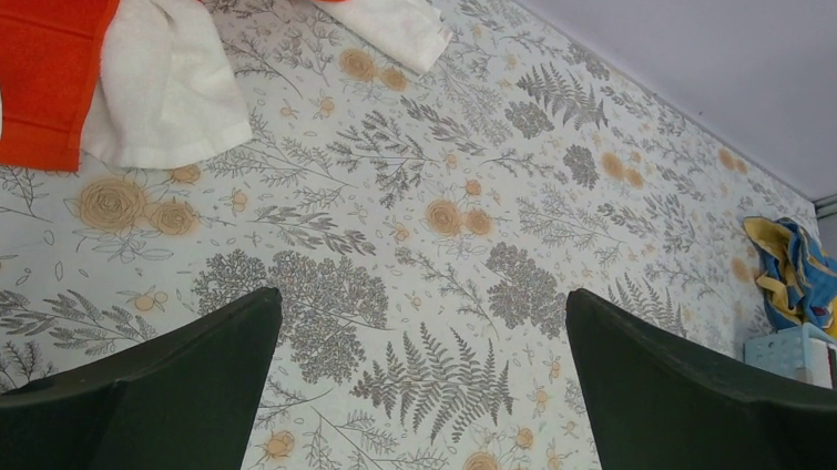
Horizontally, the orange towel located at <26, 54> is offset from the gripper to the left.
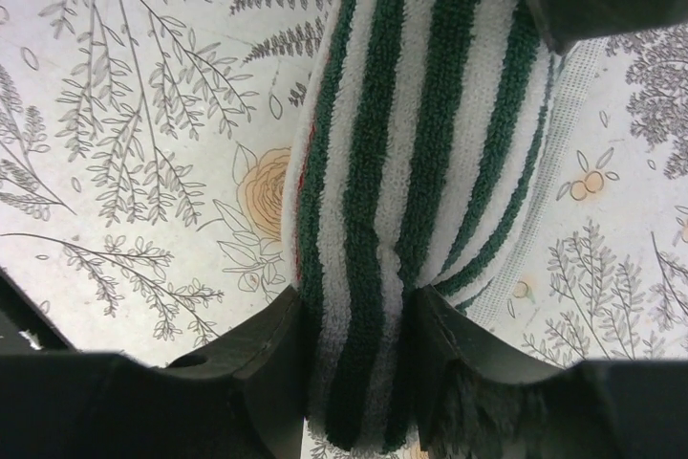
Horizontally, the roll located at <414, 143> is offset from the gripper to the right.
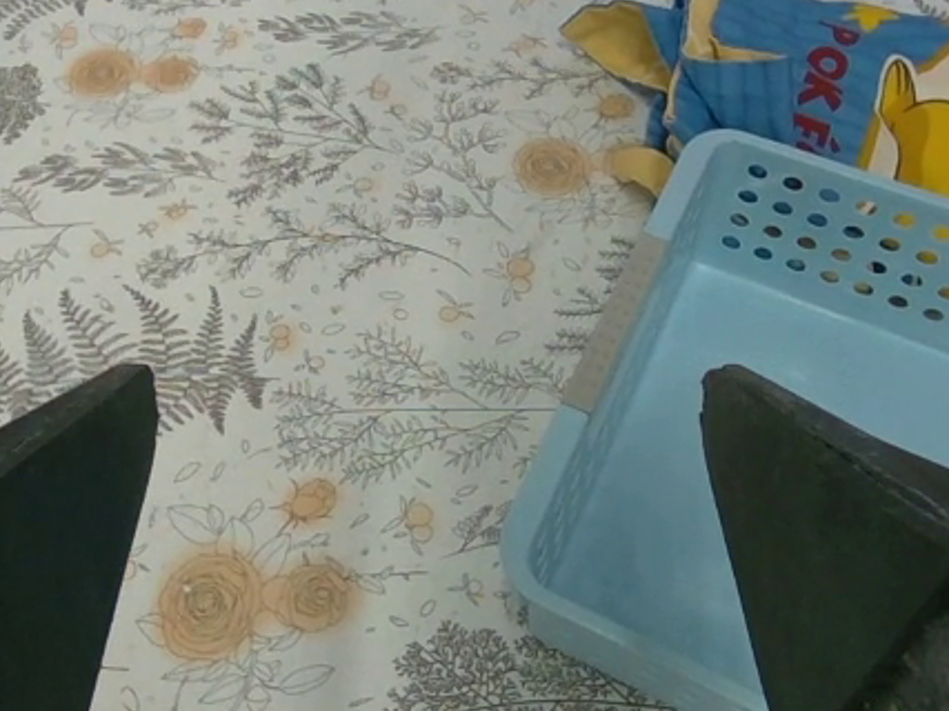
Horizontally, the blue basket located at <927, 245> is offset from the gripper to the right.
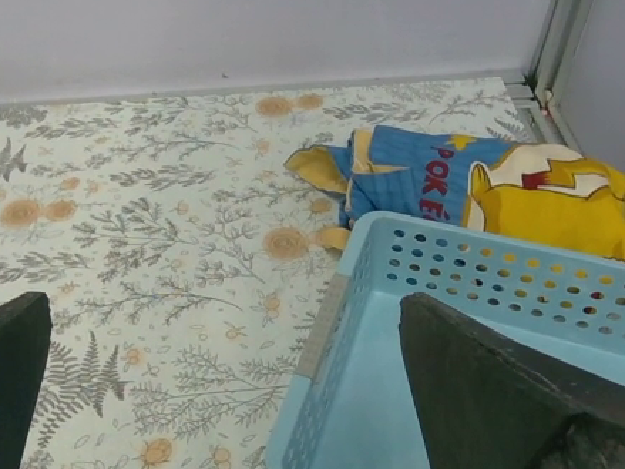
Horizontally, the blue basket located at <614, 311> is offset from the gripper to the right.
